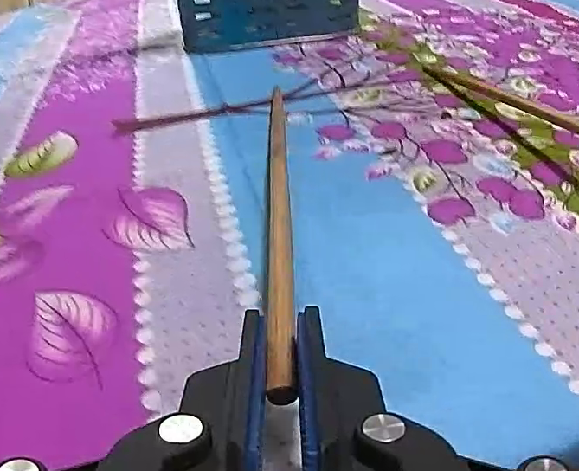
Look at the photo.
Prompt: Where along the depth axis is point [143, 279], counting from the camera in millimetres?
Response: 191 mm from the camera.

Prompt: Need depth of point [383, 132] from the camera. I need it in millimetres.
Response: Roughly 269 mm from the viewpoint.

Prompt: Quick one: depth of point [166, 351] in millimetres?
Response: Estimated at 163 mm.

Prompt: What's the distance to point [279, 314] from the camera position in millimetres?
Response: I'd estimate 139 mm.

Prompt: Given point [399, 293] and point [192, 132], return the one closer to the camera.
Response: Point [399, 293], it seems.

Prompt: need distance point [143, 279] to point [383, 132]
I need it in millimetres.
Response: 146 mm

Prompt: Tell me if point [135, 291] is nearer to the camera than 240 mm. (yes/no)
Response: Yes

